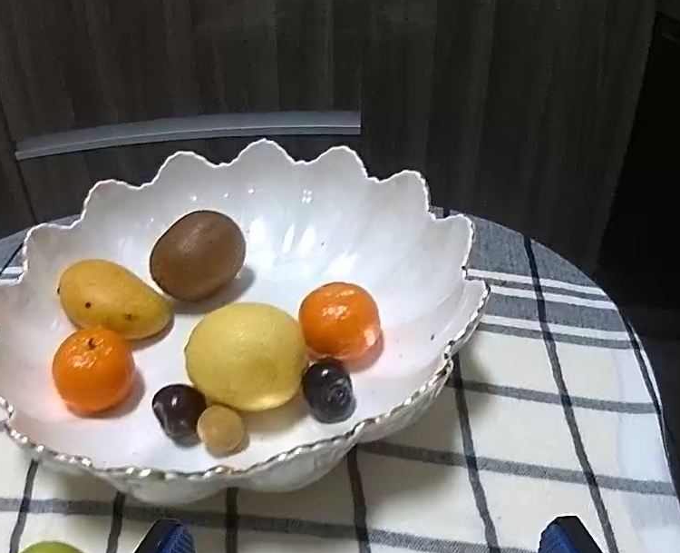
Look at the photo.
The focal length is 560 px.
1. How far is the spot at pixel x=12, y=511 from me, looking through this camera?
24.2 cm
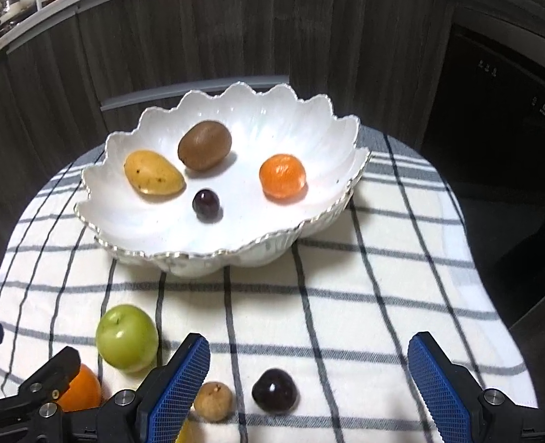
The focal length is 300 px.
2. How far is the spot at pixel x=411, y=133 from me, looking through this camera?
82.2 cm
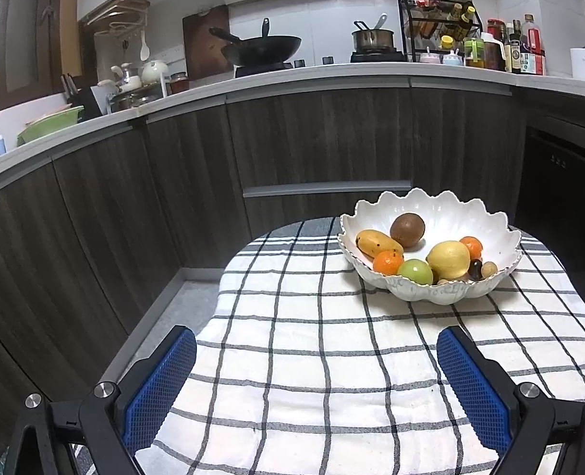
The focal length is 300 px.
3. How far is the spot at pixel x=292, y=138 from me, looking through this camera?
92.0 cm
